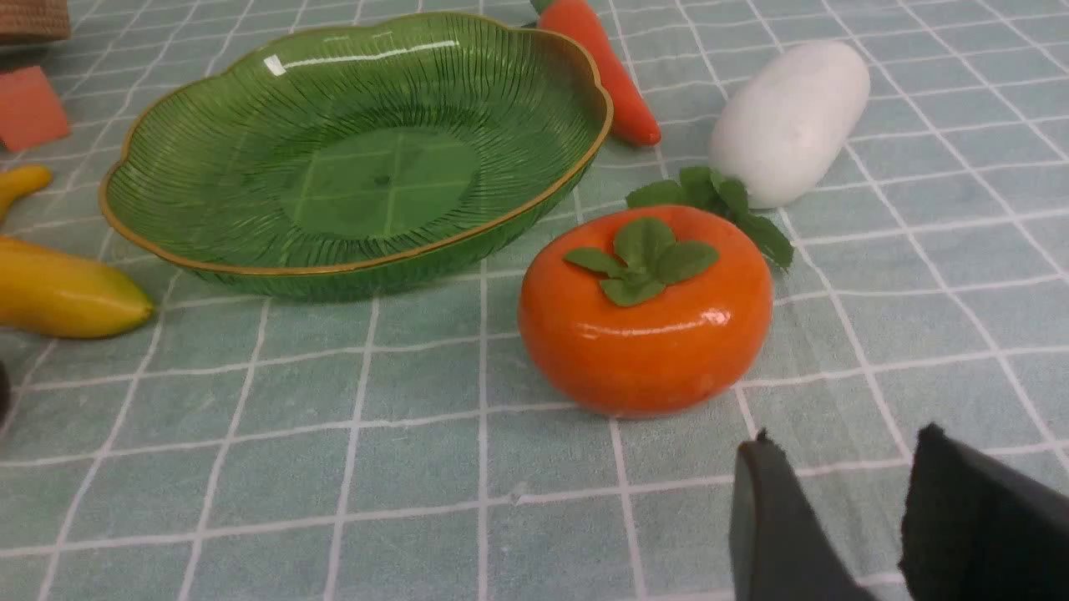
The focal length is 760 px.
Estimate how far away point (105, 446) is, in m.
0.291
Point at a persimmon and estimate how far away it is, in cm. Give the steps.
Position in the image: (646, 313)
Opposite edges: (519, 301), (771, 318)
Span in the image = sqrt((771 - 519)**2 + (318 - 301)**2) = 253 px
Actual span ~ 8.5 cm
Depth = focal length * actual span / span in the image = 760 * 8.5 / 253 = 25.5 cm
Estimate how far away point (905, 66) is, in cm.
45.4
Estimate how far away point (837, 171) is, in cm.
38.1
